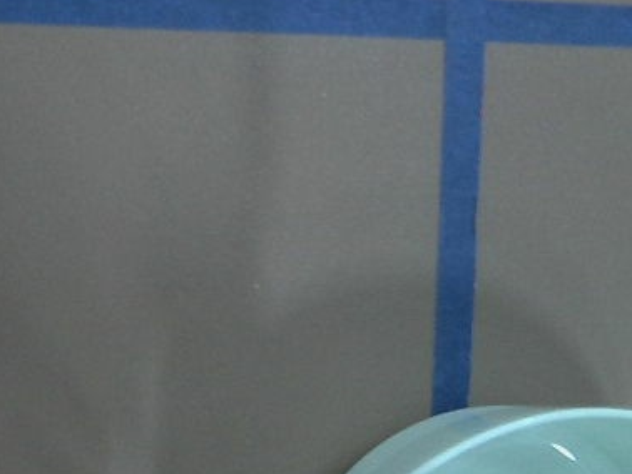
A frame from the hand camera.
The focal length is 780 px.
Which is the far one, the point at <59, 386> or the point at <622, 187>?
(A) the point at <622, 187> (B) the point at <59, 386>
(A) the point at <622, 187>
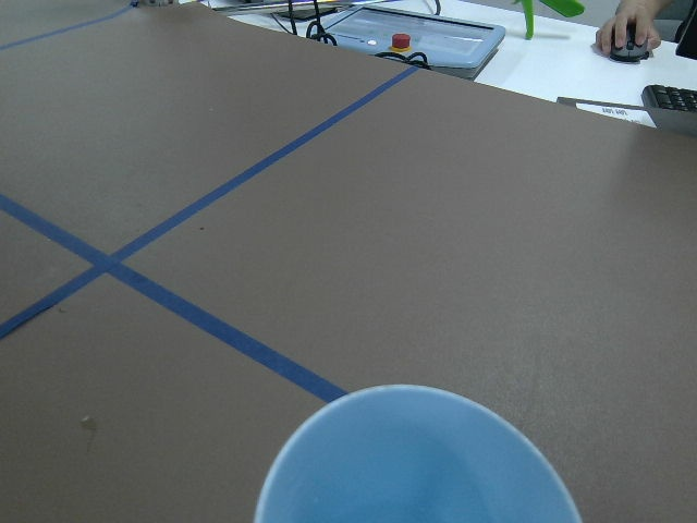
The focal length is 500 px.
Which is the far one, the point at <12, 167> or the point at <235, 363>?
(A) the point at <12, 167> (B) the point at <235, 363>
(A) the point at <12, 167>
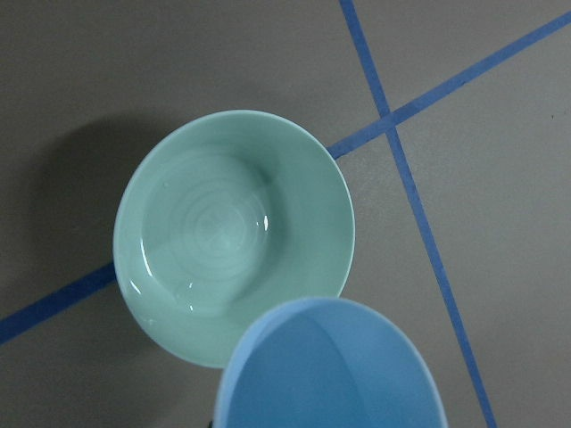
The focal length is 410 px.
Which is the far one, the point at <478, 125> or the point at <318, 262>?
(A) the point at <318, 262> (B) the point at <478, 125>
(B) the point at <478, 125>
